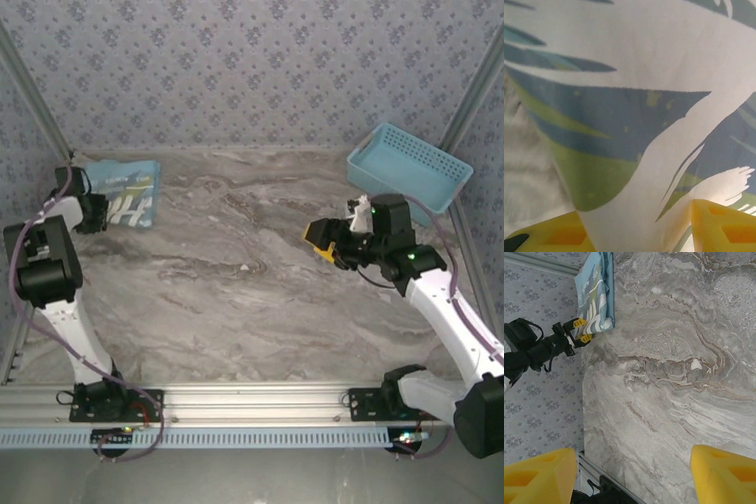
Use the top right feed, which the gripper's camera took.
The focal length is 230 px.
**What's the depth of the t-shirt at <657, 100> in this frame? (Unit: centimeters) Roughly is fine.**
9 centimeters

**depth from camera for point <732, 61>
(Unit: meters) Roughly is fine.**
0.11 meters

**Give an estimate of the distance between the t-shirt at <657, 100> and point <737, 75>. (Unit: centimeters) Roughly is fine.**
5 centimeters

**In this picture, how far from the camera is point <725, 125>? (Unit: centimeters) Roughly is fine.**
11 centimeters

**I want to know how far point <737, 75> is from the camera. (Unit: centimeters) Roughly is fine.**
11 centimeters

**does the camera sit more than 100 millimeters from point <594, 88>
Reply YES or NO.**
NO

